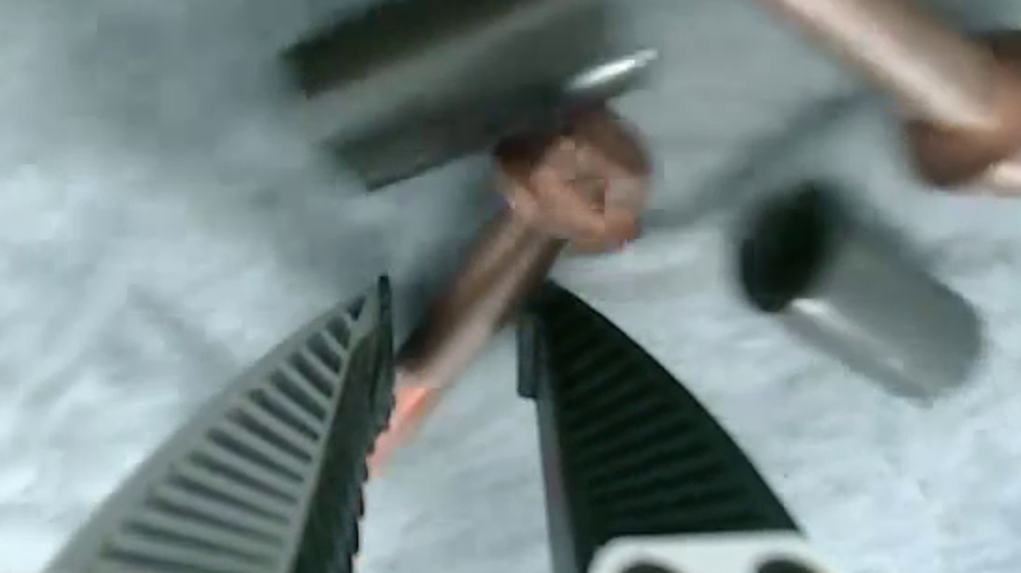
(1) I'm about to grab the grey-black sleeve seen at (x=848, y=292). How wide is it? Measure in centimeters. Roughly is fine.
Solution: 2 cm
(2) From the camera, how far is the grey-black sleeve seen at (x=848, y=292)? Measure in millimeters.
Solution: 121 mm
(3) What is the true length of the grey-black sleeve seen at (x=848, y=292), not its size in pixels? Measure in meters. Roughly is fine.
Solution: 0.04 m
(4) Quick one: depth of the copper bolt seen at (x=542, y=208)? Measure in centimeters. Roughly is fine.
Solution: 11 cm
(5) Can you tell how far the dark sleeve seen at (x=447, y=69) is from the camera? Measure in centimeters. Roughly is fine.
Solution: 10 cm
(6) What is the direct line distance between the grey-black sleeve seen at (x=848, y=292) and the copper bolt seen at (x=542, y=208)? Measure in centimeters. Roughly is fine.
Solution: 5 cm
